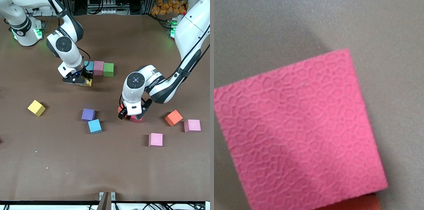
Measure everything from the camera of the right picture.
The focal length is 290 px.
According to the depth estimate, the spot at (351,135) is 12cm from the camera.
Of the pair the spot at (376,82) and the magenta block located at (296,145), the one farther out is the spot at (376,82).
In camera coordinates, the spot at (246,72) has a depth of 18cm.
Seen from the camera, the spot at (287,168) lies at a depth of 12cm.
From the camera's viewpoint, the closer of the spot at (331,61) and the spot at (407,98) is the spot at (331,61).
